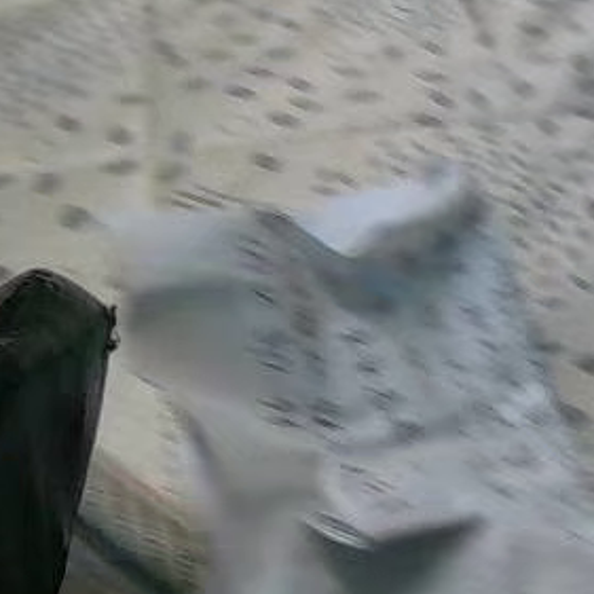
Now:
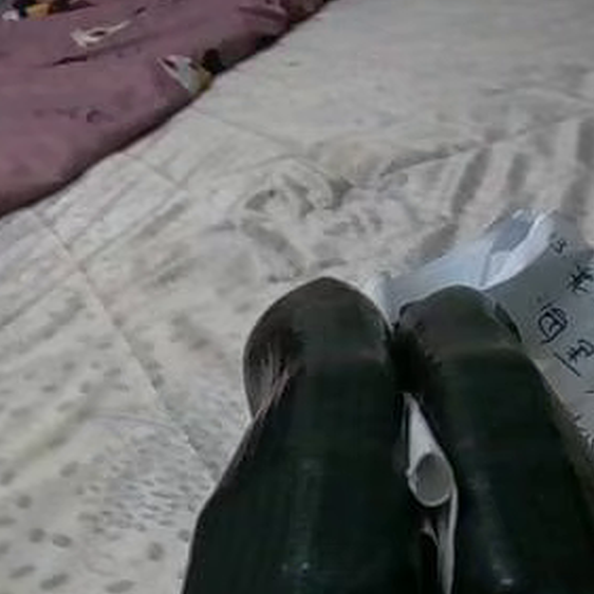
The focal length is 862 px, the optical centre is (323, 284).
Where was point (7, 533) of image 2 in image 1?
[230, 8]
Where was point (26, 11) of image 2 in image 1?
out of view
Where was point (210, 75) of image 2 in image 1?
out of view
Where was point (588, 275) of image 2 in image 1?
moved
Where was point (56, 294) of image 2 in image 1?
out of view
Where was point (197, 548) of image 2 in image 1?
on the gripper
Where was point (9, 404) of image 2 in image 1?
out of view
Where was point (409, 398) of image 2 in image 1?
on the gripper
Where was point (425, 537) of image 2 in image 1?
on the gripper
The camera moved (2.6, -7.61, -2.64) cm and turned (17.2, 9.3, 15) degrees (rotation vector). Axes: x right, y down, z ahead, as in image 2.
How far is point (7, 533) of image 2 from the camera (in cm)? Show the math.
Match in image 1: (230, 8)
Lens distortion: small
Corrected for the turn = (230, 8) rotated by (-17.2, -9.3, -15) degrees = (58, 320)
Shift in y = 320 - 533 = -213 px
Pixels from centre = 320 - 284 = 36 px
Depth = (focal length * move down - pixels from centre * move ahead) / shift = (862 * (-7.61) - 36 * (-2.64)) / (-213) = (-6559.82 - (-95.04)) / (-213) = -6464.78 / (-213) = 30.4 cm
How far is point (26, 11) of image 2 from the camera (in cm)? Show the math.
Match in image 1: out of view, so can't triangulate
Estimated depth ~ 134.3 cm
